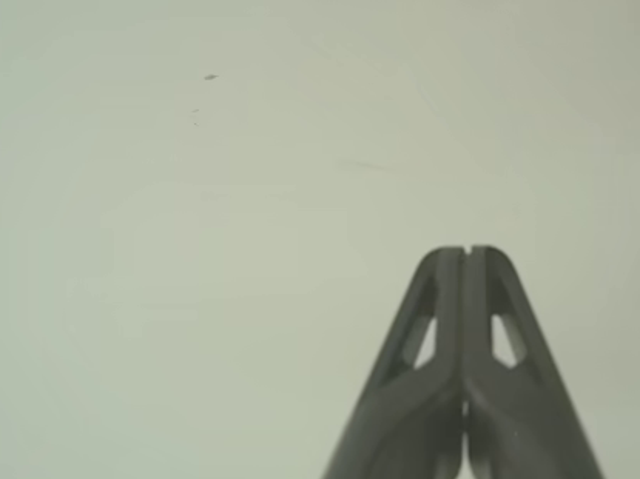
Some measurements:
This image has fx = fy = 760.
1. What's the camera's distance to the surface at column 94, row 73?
Its depth is about 65.5 cm.
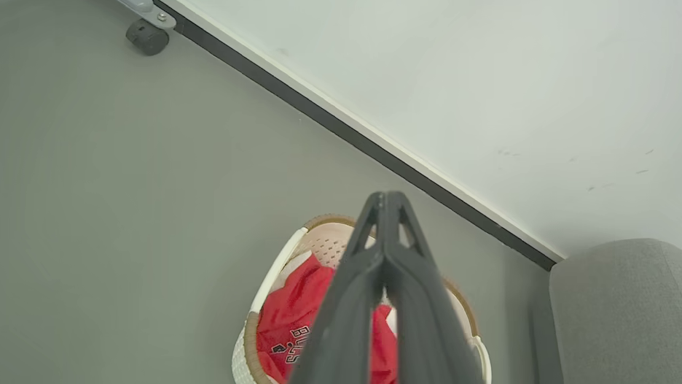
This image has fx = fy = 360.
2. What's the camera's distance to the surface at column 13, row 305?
Its depth is about 38.7 cm.
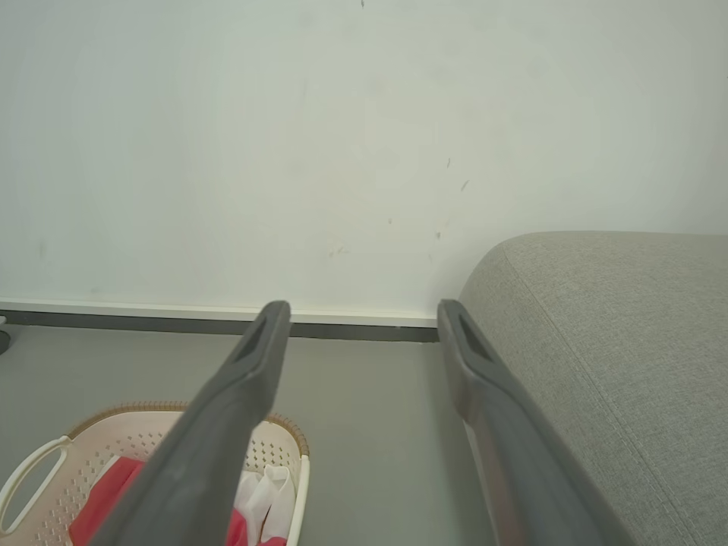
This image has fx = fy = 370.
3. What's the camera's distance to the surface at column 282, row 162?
Its depth is about 63.4 cm.
